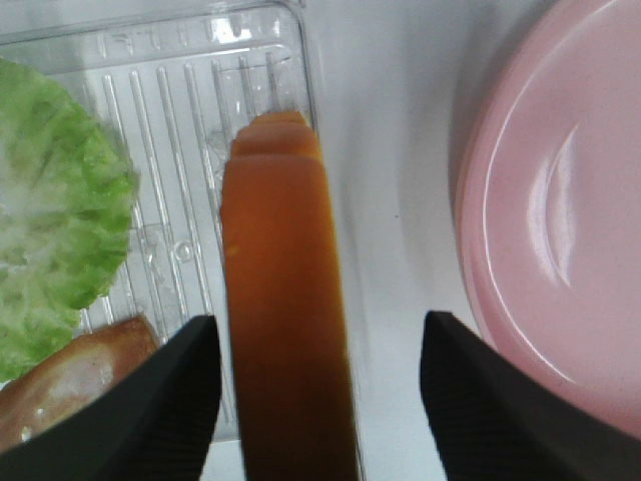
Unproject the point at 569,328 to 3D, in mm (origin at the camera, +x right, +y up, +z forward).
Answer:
(109, -47, 216)

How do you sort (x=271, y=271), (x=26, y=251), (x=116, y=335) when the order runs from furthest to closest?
(x=116, y=335)
(x=26, y=251)
(x=271, y=271)

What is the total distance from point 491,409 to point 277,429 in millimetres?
34

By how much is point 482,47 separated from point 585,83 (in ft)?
0.14

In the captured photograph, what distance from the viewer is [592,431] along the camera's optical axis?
7.0 centimetres

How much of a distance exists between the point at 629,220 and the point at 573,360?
0.06 metres

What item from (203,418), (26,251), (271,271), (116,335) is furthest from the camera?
(116,335)

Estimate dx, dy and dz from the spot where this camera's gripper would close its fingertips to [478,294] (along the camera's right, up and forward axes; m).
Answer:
(0.066, 0.001, 0.083)

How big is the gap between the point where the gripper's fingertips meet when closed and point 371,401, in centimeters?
12.4

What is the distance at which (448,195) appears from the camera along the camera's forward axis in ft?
0.69

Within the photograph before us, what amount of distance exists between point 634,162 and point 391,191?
98 millimetres

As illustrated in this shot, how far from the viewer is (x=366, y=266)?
0.22 meters

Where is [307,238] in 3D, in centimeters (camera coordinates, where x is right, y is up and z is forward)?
(-0.2, -0.3, 8.0)

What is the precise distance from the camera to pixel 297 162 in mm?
87

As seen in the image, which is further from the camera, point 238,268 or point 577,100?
point 577,100

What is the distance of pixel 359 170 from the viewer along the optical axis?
209mm

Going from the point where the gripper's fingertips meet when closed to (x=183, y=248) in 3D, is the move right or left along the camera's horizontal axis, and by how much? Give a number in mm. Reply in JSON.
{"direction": "left", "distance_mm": 58}

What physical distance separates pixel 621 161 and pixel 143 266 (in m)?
0.20

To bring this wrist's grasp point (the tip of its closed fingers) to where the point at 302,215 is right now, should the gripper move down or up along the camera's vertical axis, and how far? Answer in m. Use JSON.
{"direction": "up", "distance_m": 0.032}

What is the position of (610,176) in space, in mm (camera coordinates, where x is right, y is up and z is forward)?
(119, 17, 203)

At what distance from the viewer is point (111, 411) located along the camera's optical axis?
77 millimetres

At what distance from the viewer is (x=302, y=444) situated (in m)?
0.08

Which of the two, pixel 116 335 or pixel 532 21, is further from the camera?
pixel 116 335

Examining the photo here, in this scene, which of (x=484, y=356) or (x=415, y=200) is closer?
(x=484, y=356)

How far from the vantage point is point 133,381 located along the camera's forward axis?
0.285ft

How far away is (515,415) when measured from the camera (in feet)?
0.25

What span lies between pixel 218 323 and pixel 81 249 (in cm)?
6.6
